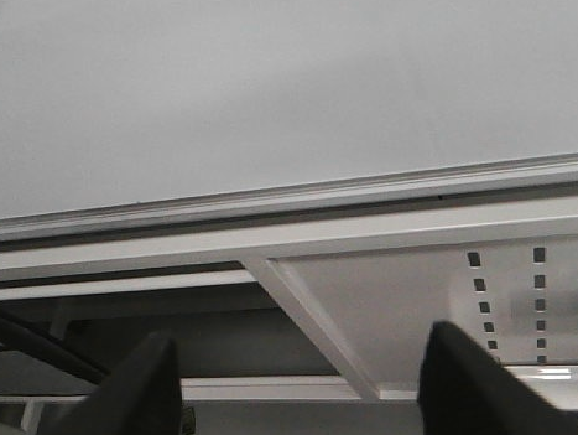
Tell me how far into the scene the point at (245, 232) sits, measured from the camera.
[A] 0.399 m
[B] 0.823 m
A
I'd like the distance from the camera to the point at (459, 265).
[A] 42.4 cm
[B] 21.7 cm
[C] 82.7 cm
A
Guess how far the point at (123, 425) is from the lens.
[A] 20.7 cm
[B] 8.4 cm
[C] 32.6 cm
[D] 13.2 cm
B
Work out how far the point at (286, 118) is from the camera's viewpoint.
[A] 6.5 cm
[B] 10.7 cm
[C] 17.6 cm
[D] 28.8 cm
D
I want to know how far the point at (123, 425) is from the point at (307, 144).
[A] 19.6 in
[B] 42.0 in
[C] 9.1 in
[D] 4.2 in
C
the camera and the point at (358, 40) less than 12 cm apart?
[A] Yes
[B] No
B
